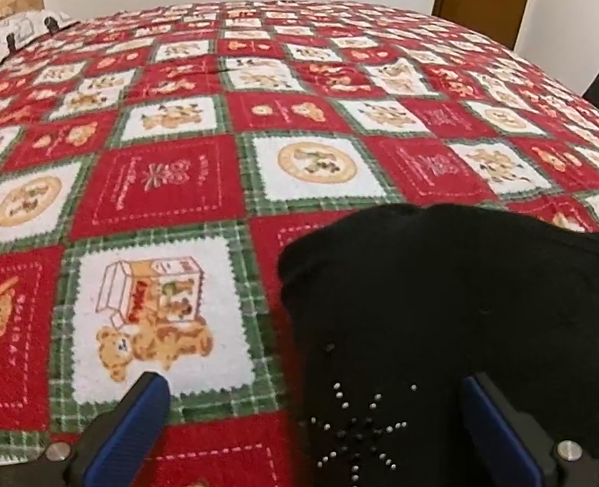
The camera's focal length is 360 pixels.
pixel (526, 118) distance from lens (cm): 36.7
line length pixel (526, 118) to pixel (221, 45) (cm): 43.2
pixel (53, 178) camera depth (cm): 20.0
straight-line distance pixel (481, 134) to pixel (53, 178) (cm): 37.2
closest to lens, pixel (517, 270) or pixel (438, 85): pixel (517, 270)
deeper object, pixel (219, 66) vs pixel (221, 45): pixel (221, 45)
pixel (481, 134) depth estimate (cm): 31.5
